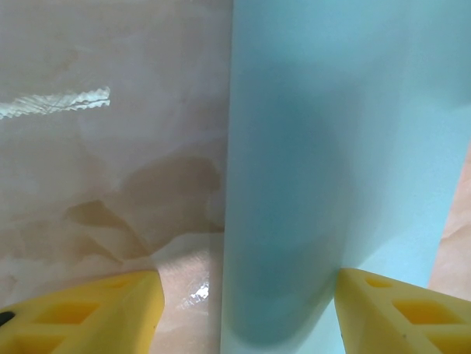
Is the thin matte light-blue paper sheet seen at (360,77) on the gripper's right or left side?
Right

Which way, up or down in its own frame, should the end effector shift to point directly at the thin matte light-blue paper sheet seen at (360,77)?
Up

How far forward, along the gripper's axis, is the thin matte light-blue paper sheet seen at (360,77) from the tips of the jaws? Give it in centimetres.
Approximately 1.4 centimetres

